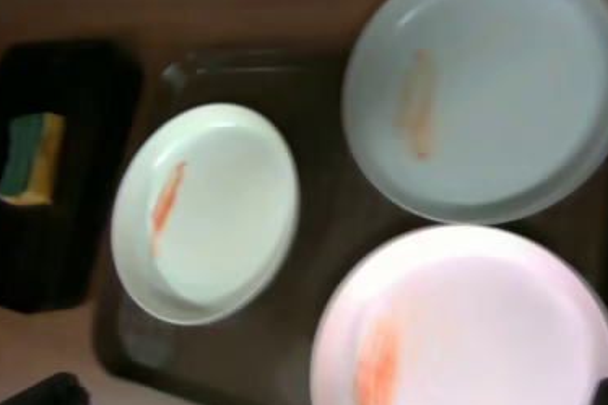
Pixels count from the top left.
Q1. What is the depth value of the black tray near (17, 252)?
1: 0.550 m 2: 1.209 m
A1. 1

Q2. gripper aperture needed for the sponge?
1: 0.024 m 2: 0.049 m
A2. 2

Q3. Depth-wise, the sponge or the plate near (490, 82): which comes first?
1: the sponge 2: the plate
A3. 2

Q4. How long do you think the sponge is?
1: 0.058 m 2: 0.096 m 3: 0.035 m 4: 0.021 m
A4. 2

